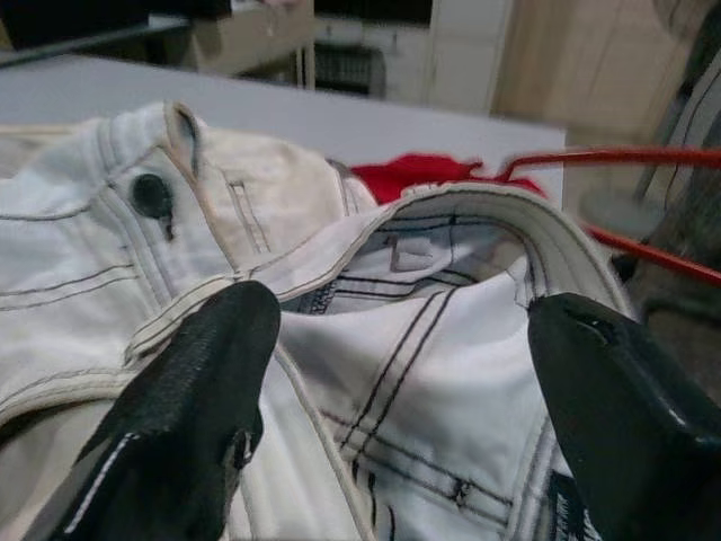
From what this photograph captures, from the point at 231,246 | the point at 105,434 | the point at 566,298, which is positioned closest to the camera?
the point at 105,434

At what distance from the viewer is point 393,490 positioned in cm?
13.7

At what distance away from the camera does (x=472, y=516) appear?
0.131 m

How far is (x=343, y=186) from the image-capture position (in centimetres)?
23.7

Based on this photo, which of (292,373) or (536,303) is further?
(292,373)

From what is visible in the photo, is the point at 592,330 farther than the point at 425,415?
No

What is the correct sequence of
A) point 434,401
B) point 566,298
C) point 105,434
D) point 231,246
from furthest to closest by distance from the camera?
point 231,246 > point 434,401 > point 566,298 > point 105,434

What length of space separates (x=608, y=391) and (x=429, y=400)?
0.074 metres

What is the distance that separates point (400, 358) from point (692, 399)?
88 mm

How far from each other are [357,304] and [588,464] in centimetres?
11.0

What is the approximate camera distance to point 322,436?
0.131 m

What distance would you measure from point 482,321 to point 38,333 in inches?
6.25

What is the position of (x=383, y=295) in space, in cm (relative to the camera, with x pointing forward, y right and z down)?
(17.8, 0.9, 0.9)

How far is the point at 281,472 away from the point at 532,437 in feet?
0.246

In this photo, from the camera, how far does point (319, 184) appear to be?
9.41 inches

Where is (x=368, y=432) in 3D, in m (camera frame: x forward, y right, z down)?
(0.144, 0.003, 0.050)

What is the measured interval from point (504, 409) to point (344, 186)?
0.467 ft

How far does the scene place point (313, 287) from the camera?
16.6 centimetres

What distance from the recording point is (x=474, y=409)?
0.138m

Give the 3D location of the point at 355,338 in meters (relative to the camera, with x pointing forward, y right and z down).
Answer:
(0.146, -0.002, 0.021)

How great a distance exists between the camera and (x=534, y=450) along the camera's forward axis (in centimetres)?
13.5

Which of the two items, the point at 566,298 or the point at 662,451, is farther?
the point at 566,298

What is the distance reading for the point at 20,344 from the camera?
159 mm
